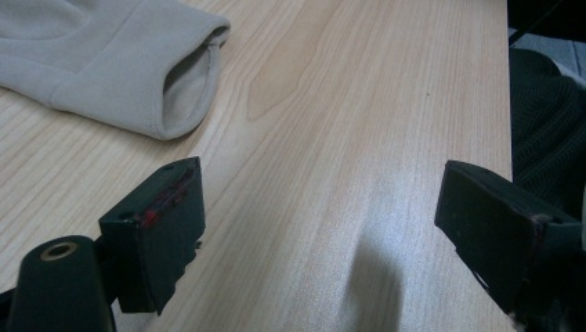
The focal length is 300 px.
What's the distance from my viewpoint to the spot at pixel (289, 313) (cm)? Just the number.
10.3
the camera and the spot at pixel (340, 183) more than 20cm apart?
No
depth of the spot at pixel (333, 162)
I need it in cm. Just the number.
13.7
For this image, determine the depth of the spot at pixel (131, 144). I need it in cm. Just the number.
13.1
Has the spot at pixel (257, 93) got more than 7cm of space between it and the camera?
Yes
